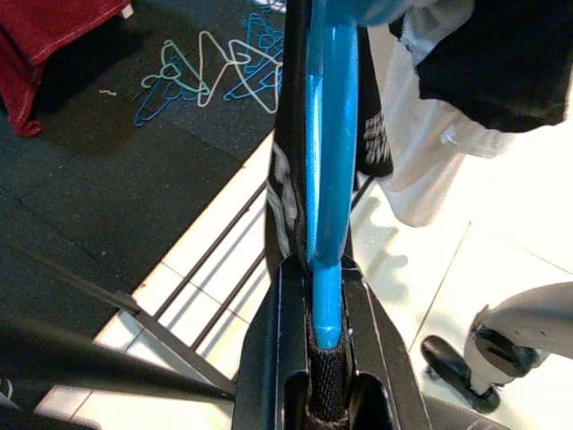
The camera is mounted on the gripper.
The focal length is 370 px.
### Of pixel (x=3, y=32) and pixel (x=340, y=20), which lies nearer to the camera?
It's pixel (x=340, y=20).

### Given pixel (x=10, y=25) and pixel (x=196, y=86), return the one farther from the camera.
Pixel (x=196, y=86) is the more distant one.

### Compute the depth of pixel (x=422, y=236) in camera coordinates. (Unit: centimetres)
About 96.1 cm from the camera.

